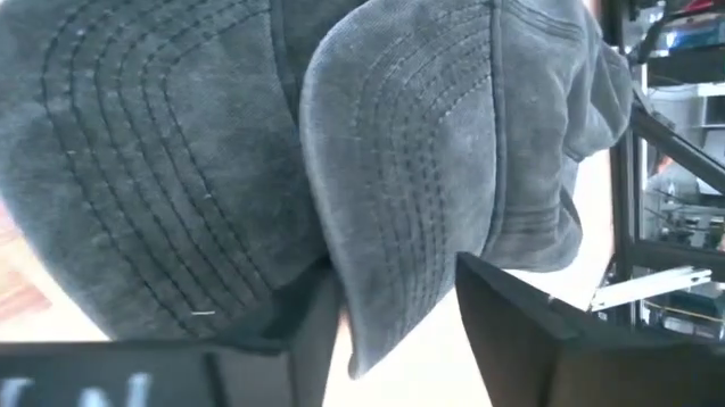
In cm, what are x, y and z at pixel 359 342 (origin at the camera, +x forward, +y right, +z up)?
(11.0, -0.1, -4.2)

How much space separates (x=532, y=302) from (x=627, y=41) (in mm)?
453

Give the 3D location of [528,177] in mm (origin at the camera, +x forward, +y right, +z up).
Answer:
(166, 76, 12)

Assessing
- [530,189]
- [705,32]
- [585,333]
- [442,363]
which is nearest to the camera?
[585,333]

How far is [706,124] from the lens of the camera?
3599 millimetres

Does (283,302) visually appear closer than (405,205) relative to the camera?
Yes

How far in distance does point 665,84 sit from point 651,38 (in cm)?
372.2

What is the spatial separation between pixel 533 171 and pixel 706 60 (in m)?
4.032

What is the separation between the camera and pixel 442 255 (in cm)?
13.0

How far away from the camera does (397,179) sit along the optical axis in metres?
0.114

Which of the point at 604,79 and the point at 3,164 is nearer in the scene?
the point at 3,164

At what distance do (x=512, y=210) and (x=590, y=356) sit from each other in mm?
122

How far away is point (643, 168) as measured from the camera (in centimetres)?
50.7

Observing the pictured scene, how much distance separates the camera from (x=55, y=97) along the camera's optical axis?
0.080 metres

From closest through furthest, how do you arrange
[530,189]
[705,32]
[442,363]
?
1. [530,189]
2. [442,363]
3. [705,32]

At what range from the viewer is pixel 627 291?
50.4 centimetres

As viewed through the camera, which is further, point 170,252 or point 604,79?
point 604,79

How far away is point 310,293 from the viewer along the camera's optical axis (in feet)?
0.252

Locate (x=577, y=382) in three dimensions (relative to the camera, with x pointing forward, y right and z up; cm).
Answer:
(5.4, 3.2, -2.7)

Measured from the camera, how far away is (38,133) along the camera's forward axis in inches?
3.08

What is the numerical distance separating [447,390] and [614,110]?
0.814 ft

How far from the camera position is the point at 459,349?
264 millimetres
